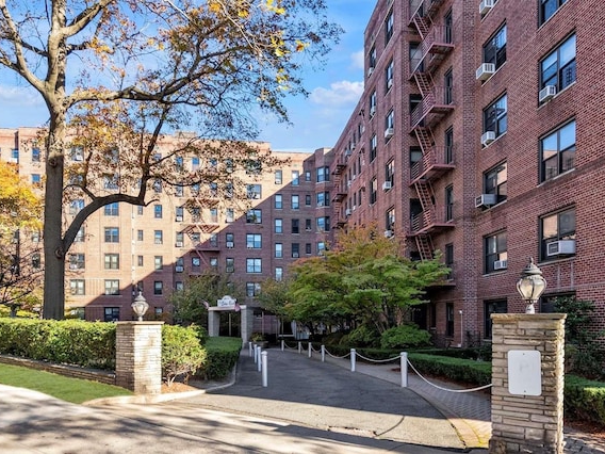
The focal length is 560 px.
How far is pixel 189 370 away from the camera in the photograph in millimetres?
14407

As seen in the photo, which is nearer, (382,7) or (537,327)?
(537,327)

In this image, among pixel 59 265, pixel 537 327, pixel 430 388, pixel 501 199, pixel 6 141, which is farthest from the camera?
pixel 6 141

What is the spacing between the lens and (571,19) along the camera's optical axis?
17839 millimetres

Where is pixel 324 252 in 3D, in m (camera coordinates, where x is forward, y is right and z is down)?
(28.89, 1.13, 1.29)

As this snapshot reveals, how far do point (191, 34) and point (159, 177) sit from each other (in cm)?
718

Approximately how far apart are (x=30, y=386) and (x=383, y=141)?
28.4 m

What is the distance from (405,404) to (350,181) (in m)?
37.5

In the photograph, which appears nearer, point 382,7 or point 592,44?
point 592,44

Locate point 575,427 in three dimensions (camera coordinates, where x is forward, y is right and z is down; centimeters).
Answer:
(1016, 498, 366)

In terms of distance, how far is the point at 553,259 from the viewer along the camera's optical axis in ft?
61.2

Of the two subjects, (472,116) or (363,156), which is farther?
(363,156)

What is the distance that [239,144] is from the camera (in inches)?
826

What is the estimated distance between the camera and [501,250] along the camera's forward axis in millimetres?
23266

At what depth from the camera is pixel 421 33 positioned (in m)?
30.7

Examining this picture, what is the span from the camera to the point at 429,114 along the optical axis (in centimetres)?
2879

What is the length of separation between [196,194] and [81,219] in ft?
15.7

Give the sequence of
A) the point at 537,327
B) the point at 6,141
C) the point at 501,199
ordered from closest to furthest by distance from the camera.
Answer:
1. the point at 537,327
2. the point at 501,199
3. the point at 6,141

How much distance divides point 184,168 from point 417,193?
13870 mm

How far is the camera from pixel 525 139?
20.8 meters

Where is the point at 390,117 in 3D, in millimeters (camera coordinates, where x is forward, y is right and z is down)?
(35085, 5513, -6847)

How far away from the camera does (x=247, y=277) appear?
2385 inches

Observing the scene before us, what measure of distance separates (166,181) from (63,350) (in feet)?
27.7
